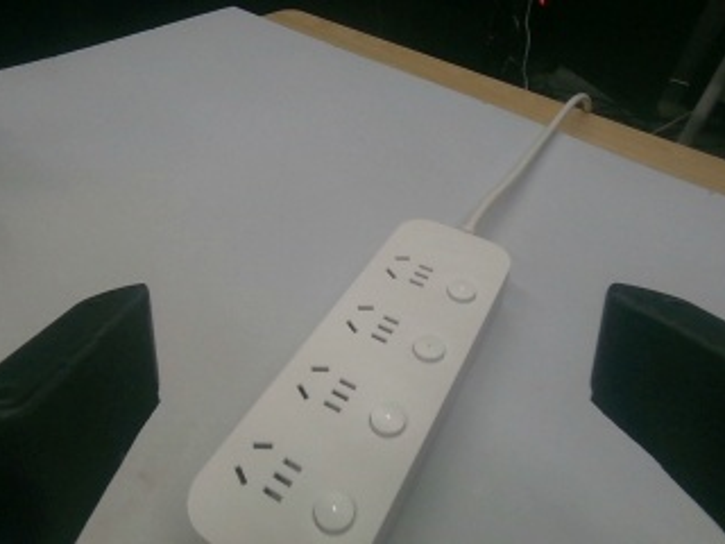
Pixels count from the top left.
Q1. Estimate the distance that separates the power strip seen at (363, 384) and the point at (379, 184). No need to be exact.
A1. roughly 198 millimeters

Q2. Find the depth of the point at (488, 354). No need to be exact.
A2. I'd say 268 millimeters.

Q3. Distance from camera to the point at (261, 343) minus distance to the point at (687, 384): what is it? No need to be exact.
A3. 183 millimeters farther.

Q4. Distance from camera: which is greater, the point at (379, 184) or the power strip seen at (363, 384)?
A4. The point at (379, 184) is farther.

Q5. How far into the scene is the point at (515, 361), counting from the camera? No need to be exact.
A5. Maybe 266 millimeters.

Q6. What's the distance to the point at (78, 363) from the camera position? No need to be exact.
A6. Close to 64 millimeters.

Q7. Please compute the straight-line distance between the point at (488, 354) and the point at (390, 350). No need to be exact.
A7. It comes to 68 millimeters.

